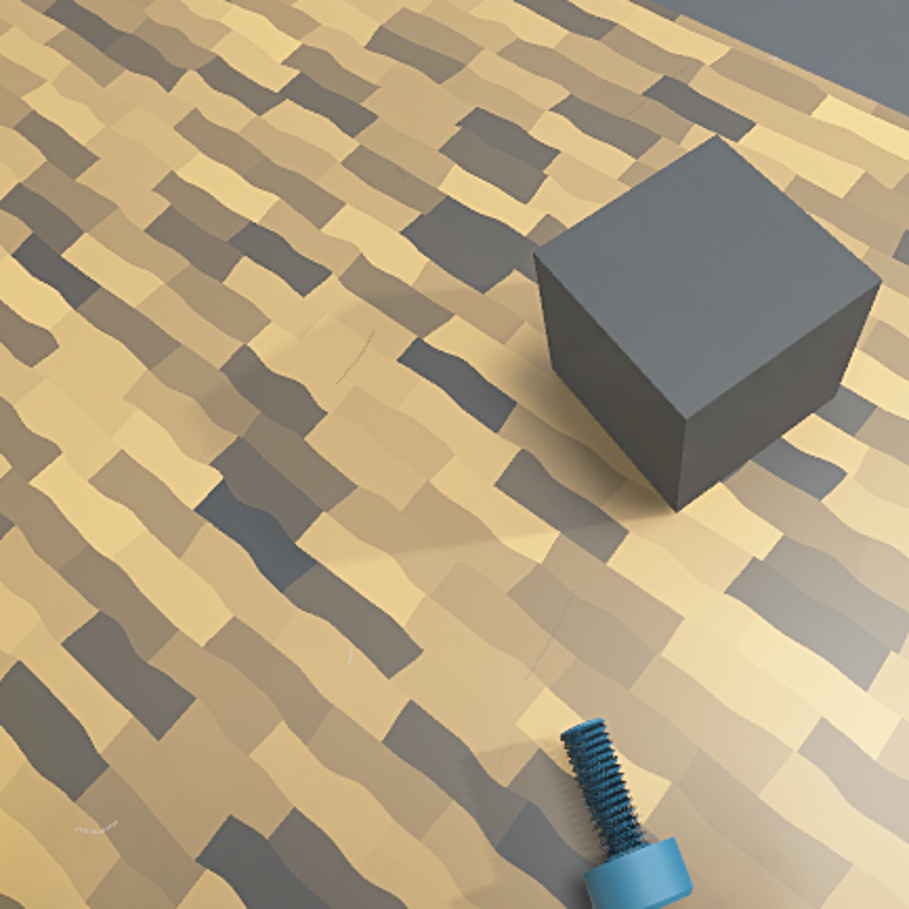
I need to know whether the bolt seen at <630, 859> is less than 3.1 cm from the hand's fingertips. no
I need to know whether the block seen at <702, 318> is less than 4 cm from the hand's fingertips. no
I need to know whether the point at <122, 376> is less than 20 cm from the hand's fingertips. yes
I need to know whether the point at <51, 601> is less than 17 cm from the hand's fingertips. yes
